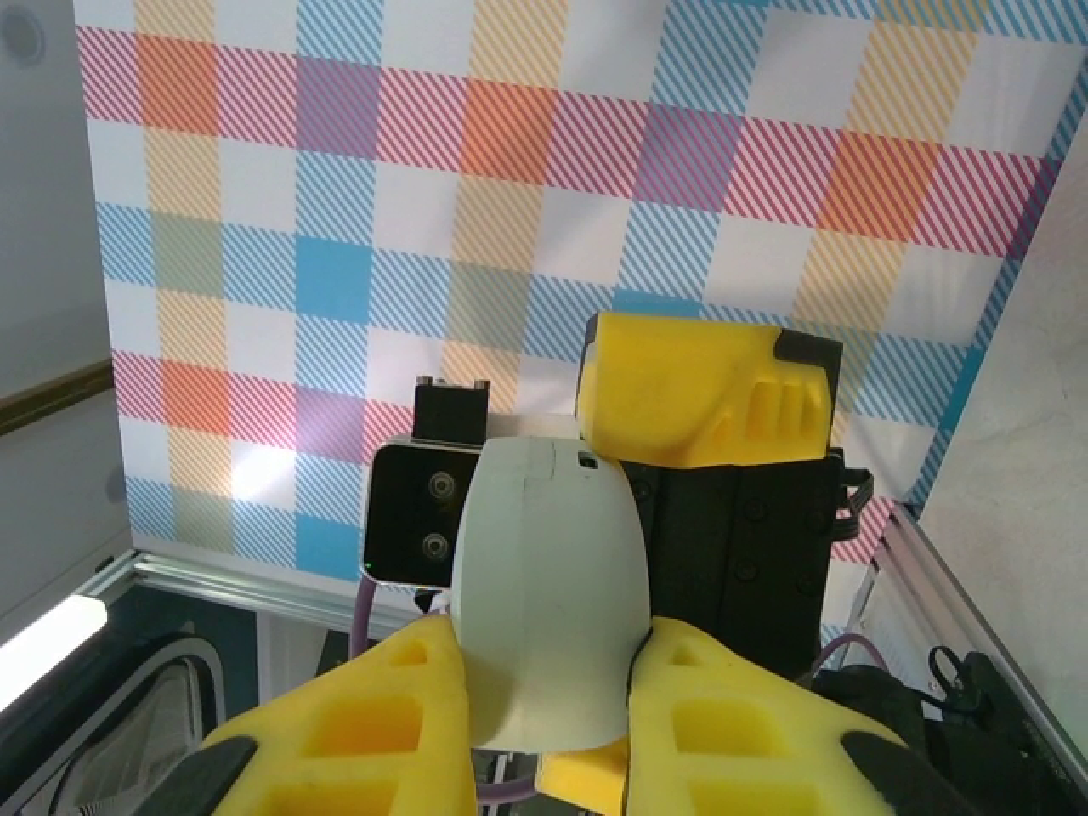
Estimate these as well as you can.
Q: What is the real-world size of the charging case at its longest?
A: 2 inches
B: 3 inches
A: A
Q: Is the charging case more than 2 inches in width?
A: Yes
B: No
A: B
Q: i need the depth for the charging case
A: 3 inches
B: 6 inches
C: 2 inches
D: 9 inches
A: A
